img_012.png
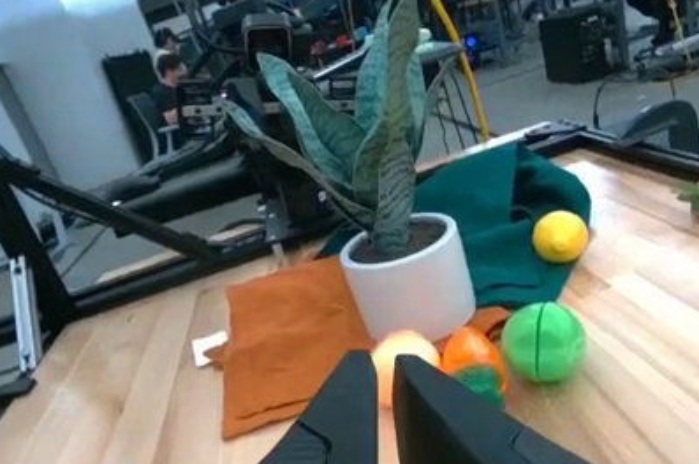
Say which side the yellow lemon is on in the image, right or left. right
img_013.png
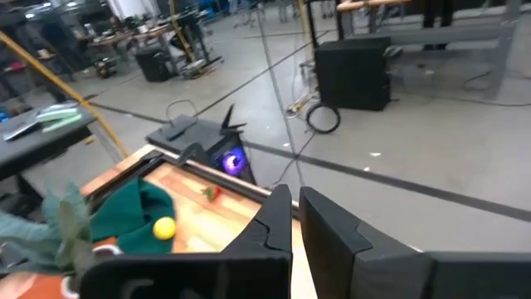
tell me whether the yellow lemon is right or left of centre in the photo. left
